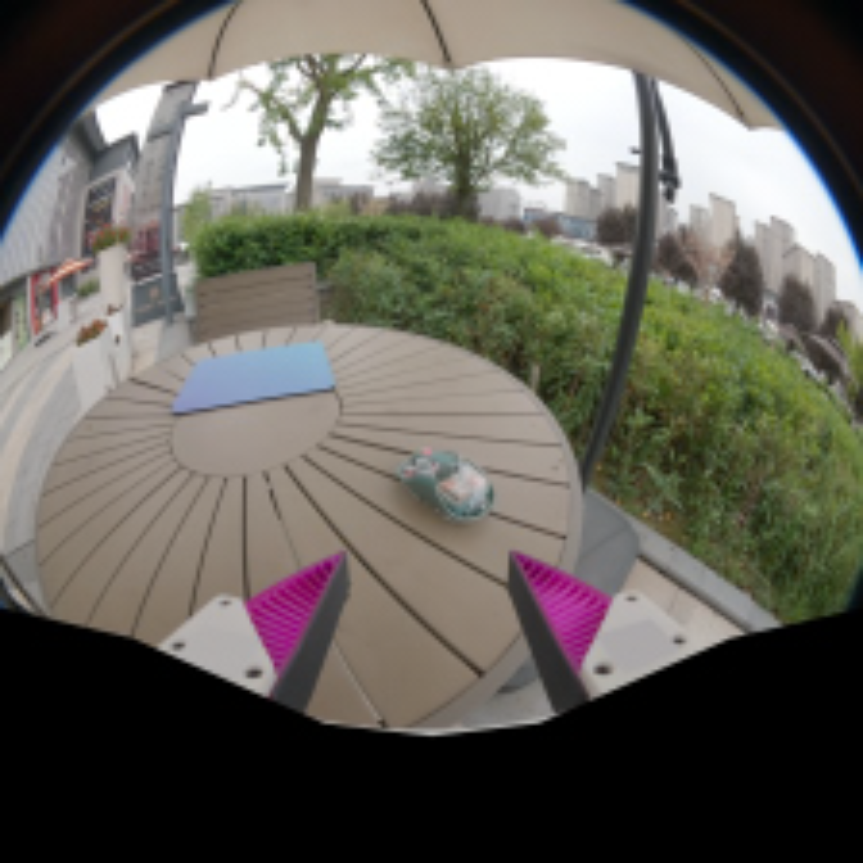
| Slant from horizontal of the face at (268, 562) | 0° |
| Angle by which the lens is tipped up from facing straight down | 56° |
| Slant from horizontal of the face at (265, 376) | 0° |
